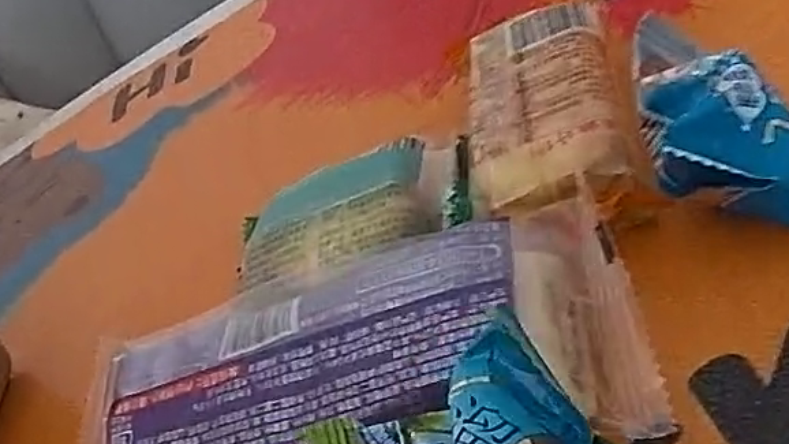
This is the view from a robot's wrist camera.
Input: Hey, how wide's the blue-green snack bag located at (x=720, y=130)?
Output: 1.2 in.
